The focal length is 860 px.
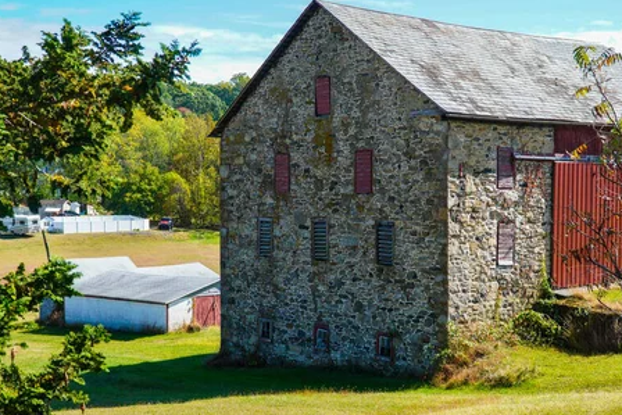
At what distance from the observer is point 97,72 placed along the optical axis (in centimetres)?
1153

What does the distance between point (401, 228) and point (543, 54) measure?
9.50 m

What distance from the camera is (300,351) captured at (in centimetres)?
2613

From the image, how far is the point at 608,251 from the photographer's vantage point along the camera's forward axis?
24.7 ft

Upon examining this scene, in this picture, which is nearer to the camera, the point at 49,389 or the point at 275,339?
the point at 49,389

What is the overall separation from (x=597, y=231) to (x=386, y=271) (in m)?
15.8

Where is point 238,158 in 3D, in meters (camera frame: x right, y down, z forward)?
(-2.39, -1.60, 28.24)

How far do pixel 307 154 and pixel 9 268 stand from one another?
43946 mm

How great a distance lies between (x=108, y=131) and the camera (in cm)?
1109

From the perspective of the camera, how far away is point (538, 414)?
1431 centimetres

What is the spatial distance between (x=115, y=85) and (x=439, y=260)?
41.8 ft

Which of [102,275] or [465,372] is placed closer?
[465,372]

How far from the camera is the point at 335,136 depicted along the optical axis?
2482 centimetres

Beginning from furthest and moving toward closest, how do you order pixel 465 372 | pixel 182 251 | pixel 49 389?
pixel 182 251 > pixel 465 372 > pixel 49 389

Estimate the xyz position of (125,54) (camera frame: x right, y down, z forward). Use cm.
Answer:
(-250, -206, 1165)

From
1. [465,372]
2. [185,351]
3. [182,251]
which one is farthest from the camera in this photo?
[182,251]

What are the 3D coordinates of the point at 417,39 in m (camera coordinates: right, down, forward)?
(3.19, -5.05, 25.67)

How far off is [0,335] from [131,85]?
3.88 meters

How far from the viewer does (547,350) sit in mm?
22499

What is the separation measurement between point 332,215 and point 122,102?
560 inches

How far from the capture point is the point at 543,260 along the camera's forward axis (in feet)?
78.6

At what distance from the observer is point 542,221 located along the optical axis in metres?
23.8

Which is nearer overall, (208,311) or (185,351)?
(185,351)
